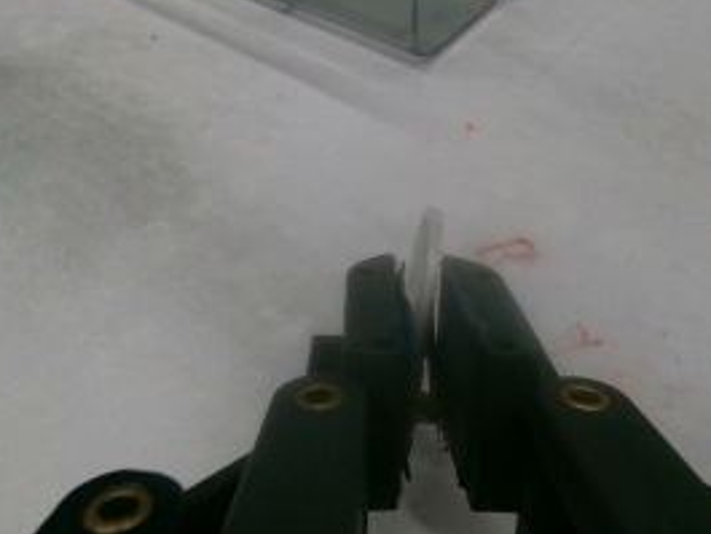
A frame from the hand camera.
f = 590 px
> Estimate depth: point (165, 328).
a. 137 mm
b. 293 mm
a
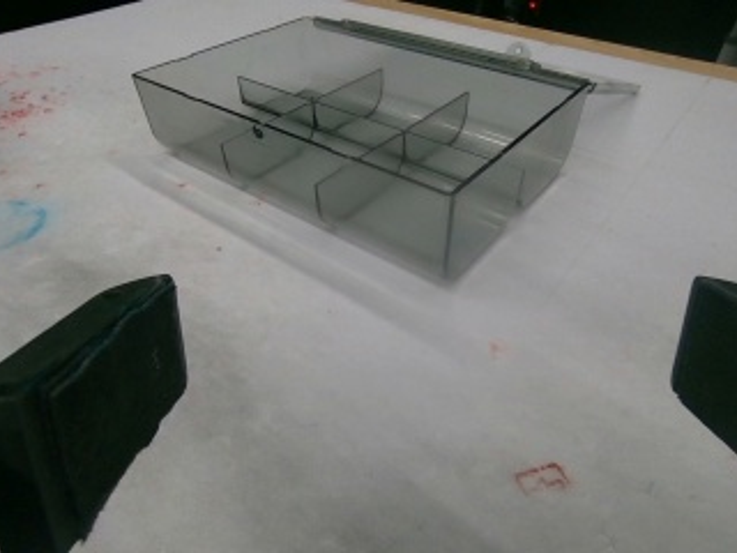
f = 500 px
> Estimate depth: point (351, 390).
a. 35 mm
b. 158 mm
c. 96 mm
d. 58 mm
b
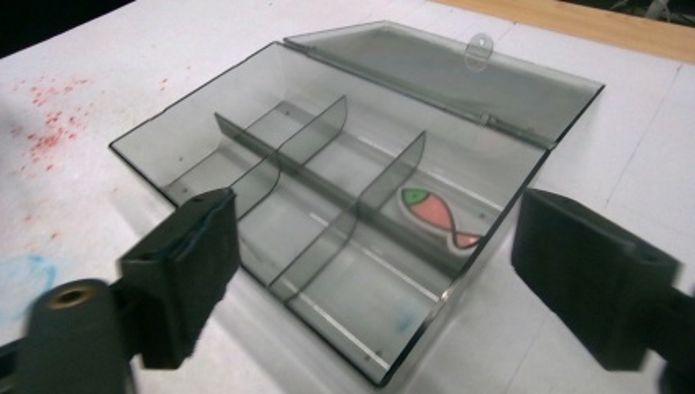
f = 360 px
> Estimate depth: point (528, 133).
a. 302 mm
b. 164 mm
b
